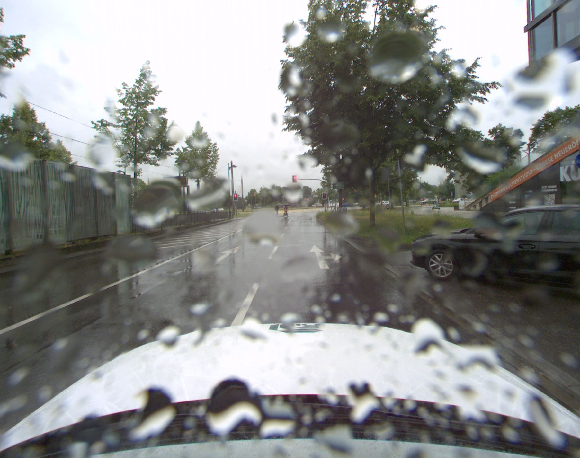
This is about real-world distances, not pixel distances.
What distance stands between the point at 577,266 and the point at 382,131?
10.4m

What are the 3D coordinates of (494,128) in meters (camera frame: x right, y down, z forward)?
(43.06, -20.97, 64.30)

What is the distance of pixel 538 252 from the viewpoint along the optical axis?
492 cm

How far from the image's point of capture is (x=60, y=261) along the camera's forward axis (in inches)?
356

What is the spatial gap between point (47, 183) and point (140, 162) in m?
6.26

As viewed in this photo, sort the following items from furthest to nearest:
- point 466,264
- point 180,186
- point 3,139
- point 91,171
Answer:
point 3,139, point 180,186, point 91,171, point 466,264

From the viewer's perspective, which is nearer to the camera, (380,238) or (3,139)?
(380,238)

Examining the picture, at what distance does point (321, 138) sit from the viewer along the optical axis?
587 inches

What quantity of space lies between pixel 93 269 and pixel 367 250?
10035 millimetres

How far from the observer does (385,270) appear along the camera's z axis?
714 cm

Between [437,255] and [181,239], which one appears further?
[181,239]

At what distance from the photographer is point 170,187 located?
22251 millimetres

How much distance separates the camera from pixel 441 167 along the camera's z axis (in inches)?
549

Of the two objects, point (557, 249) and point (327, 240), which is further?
point (327, 240)

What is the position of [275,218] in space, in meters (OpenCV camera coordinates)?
(-1.95, -1.43, 41.21)

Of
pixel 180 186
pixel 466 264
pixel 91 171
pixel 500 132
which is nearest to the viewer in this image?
pixel 466 264

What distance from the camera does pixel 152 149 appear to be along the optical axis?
15.4 m

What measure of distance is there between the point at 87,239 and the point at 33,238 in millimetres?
2118

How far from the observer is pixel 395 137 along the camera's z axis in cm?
1320

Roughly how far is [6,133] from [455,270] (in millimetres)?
45713

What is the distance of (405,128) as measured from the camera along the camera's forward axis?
40.1ft

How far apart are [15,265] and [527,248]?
11.2 m

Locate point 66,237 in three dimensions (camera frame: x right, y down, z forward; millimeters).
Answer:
(-7396, 246, 10367)
